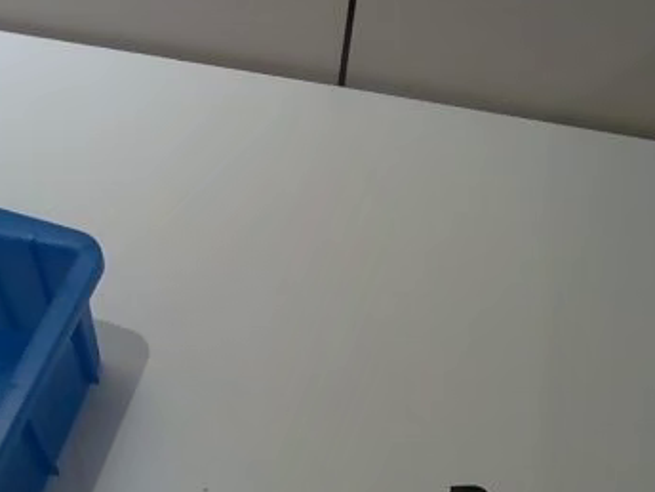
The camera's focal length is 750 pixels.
(1) Depth estimate for the spot at [614, 391], please. [mm] Tell me briefly.
Solution: I'd estimate 352 millimeters.
(2) Depth estimate for the spot at [646, 14], please. [mm] Tell me briefly.
Solution: I'd estimate 439 millimeters.
(3) Depth estimate for the spot at [402, 315], please. [mm] Tell me briefly.
Solution: I'd estimate 371 millimeters.
(4) Depth estimate for the spot at [566, 56], please. [mm] Tell me briefly.
Solution: I'd estimate 464 millimeters.
